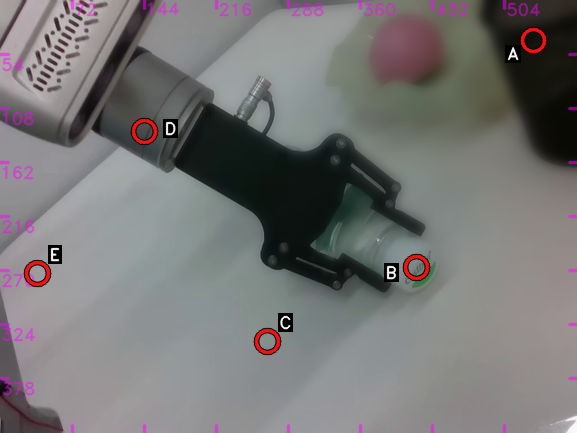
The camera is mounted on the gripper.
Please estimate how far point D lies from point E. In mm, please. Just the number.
482
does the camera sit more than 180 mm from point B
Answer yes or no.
Yes
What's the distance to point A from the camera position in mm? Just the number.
293
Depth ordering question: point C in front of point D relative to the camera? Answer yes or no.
No
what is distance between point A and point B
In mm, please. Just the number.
139
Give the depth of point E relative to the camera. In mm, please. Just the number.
679
